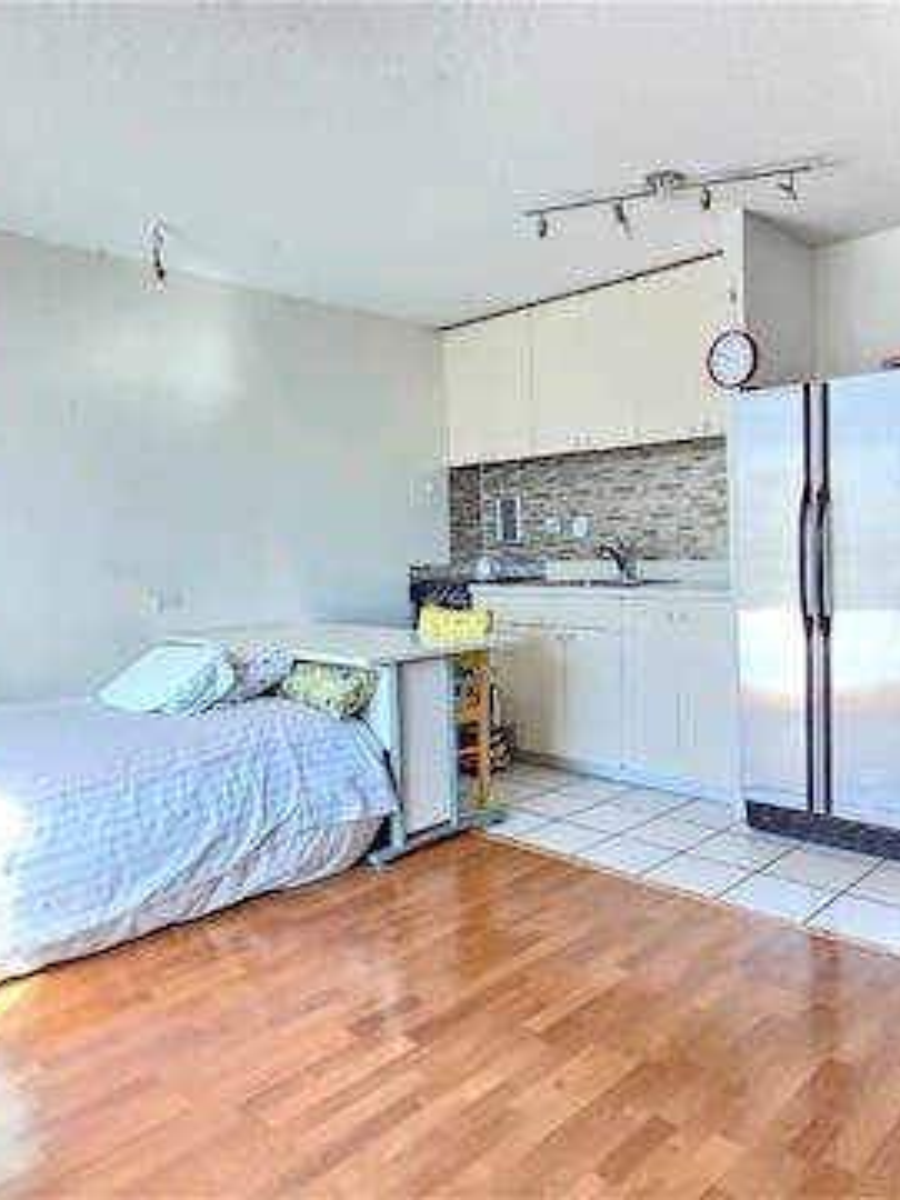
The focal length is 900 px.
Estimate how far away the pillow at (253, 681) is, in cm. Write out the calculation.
Edge pixels: (211, 705), (293, 658)
Actual span: about 34.2 cm
Span in the image = sqrt((293 - 211)^2 + (705 - 658)^2) = 95 px
Depth = focal length * actual span / span in the image = 900 * 34.2 / 95 = 324.0 cm
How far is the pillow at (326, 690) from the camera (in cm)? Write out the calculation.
Edge pixels: (278, 683), (373, 698)
Actual span: about 34.4 cm
Span in the image = sqrt((373 - 278)^2 + (698 - 683)^2) = 96 px
Depth = focal length * actual span / span in the image = 900 * 34.4 / 96 = 322.5 cm
